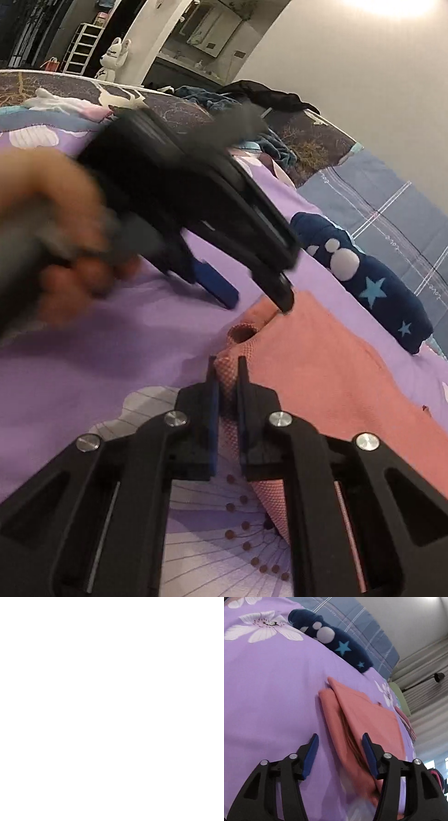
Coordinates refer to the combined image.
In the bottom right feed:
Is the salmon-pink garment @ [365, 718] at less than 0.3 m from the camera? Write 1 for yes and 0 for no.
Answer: 1
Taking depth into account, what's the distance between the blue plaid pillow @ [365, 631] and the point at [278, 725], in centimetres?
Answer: It's about 109.7 cm.
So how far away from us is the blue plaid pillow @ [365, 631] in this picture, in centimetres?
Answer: I'd estimate 80.4 cm.
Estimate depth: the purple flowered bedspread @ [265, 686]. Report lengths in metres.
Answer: I'd estimate 0.104 m.
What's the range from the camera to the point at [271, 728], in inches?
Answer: It's about 3.6 in away.
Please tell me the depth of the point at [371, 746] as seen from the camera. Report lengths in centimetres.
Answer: Somewhere near 9.4 cm.
